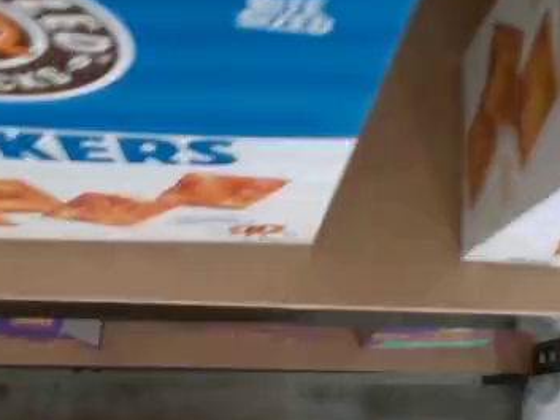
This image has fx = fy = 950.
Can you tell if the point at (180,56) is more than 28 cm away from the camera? no
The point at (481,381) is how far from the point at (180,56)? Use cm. A string stretched from the point at (180,56) to the point at (481,381) would measure 92.1 cm.
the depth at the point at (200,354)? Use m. The camera is separated from the point at (200,354) by 0.959 m.
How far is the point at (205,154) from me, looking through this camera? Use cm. The point at (205,154) has a depth from the camera of 21.0 cm.
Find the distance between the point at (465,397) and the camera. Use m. The point at (465,397) has a depth from the camera of 1.019 m.
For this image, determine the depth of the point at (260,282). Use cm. The range from the camera to the point at (260,282) is 32.2 cm.
